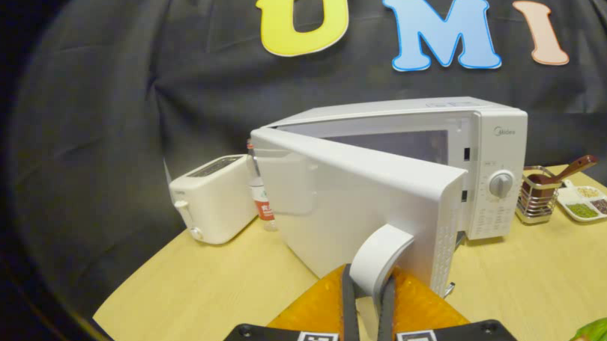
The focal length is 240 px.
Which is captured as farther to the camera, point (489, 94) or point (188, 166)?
point (188, 166)

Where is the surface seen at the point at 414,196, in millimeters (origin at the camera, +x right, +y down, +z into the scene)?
(51, 14, 103)

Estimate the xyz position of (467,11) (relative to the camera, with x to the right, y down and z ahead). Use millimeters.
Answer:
(474, -587, 464)

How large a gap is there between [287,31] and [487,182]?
2.387 feet

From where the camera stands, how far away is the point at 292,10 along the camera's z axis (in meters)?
0.627

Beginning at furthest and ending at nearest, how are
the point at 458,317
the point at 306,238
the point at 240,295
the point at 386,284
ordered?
the point at 240,295, the point at 306,238, the point at 386,284, the point at 458,317

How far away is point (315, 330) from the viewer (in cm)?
7.5

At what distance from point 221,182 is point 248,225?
0.154 m

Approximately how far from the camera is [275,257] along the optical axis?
45.9cm

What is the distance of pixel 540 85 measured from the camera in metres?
0.449

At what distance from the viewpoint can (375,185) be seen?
12.7 cm

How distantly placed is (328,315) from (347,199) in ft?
0.300

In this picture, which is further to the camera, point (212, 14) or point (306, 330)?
point (212, 14)

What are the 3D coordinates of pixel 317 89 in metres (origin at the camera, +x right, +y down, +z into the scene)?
(0.033, -0.279, 0.692)

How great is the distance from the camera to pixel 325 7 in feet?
1.948

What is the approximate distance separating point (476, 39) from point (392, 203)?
2.533ft

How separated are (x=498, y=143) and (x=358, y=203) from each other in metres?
0.266

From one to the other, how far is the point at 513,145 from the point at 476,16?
61.3cm

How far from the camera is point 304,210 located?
9.85 inches

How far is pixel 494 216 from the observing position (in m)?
0.299

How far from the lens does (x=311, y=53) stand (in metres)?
0.654

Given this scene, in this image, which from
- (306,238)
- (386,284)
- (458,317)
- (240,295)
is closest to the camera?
(458,317)

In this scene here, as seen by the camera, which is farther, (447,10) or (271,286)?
(447,10)
